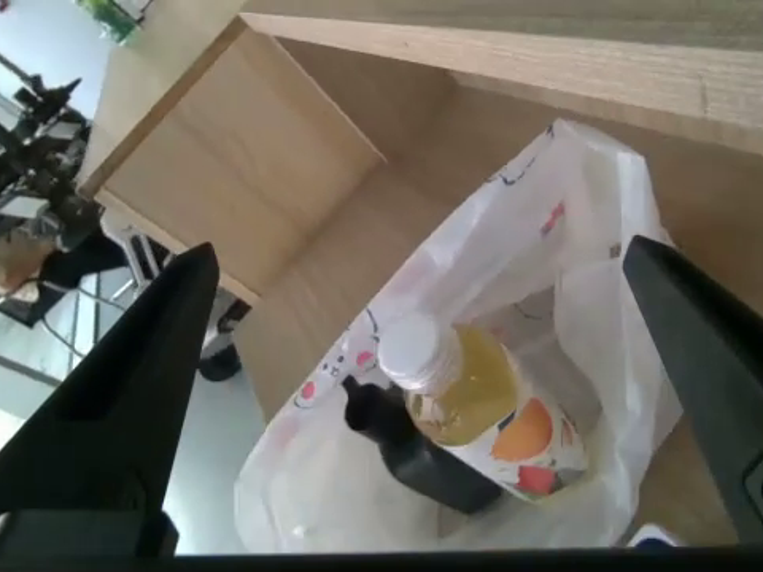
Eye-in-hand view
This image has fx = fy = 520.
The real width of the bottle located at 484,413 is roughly 6 centimetres.
